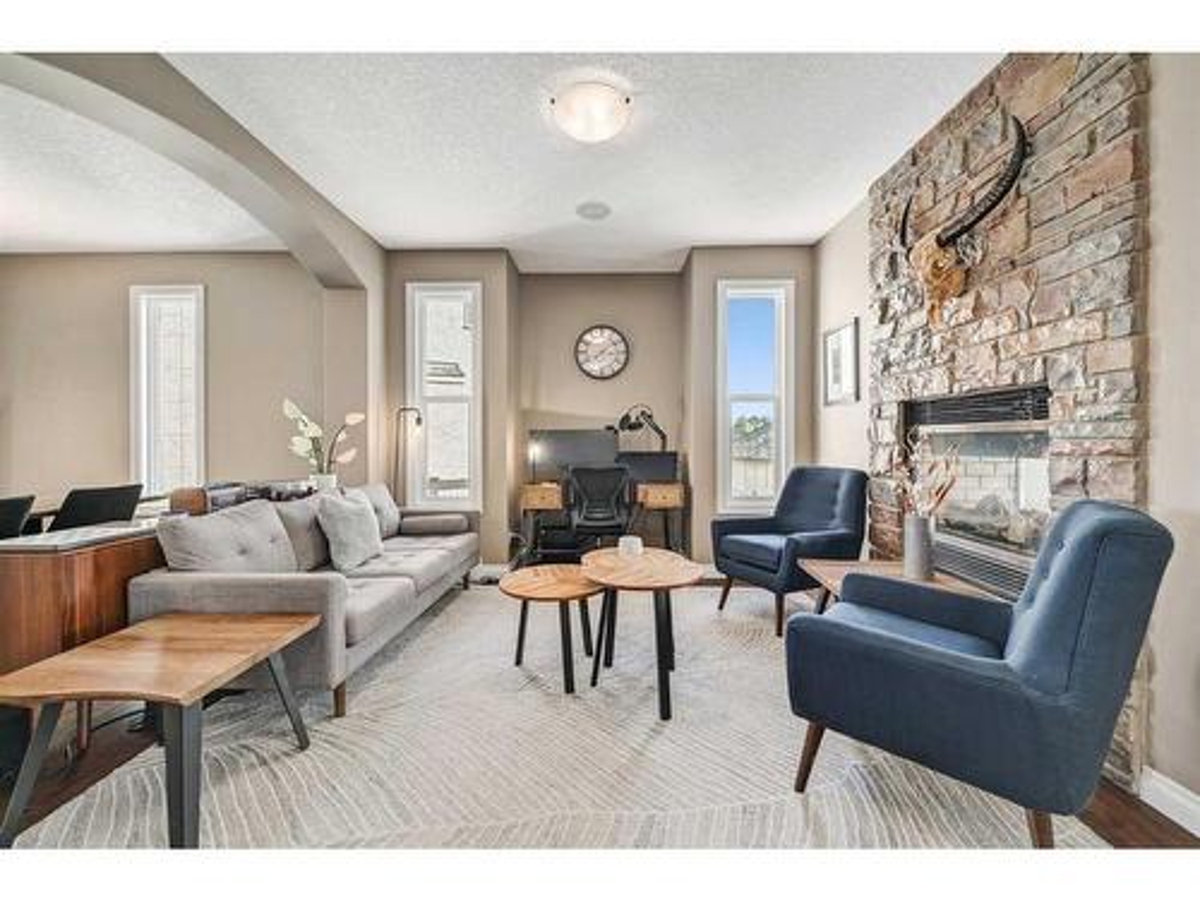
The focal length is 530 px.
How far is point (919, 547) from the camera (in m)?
2.303
